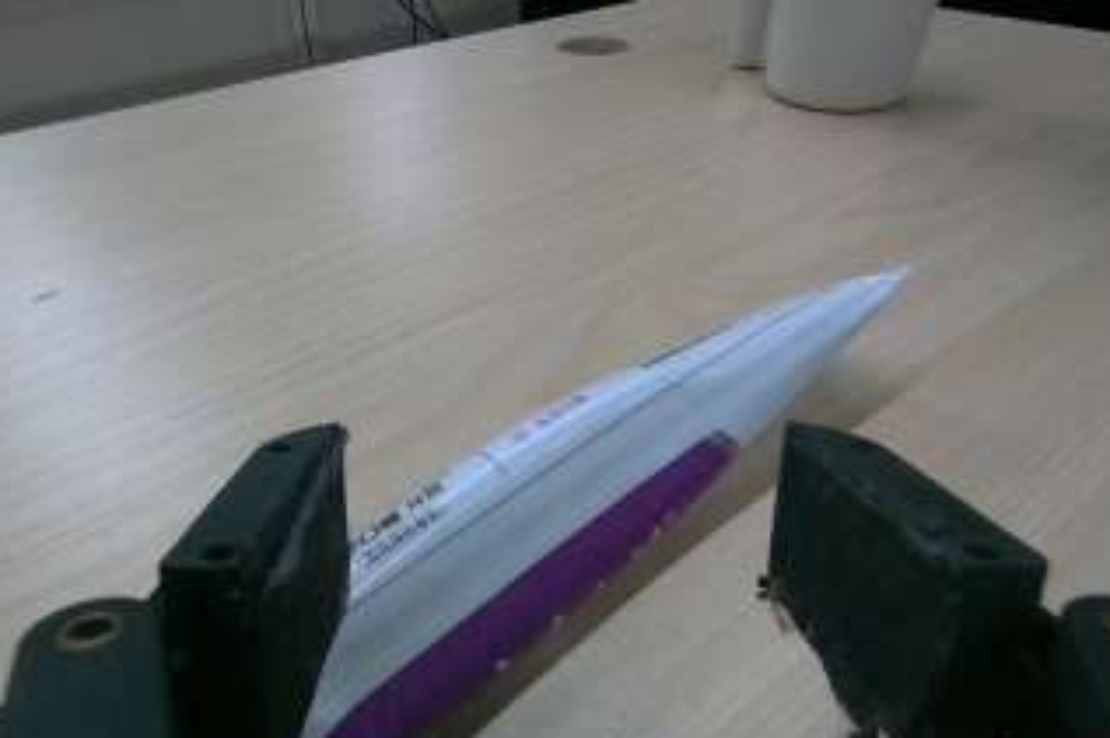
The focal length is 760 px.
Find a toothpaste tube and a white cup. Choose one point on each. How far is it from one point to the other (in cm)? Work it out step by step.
Toothpaste tube: at (498, 547), depth ≈ 13.5 cm
White cup: at (831, 47), depth ≈ 35.6 cm
Difference in the image plane ≈ 25.3 cm
Depth difference = 35.6 − 13.5 = 22.1 cm
Straight-line distance = √(difference in the image plane² + depth difference²) = √(25.3² + 22.1²) = 33.6 cm
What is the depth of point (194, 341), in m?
0.232
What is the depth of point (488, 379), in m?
0.214
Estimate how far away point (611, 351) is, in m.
0.223
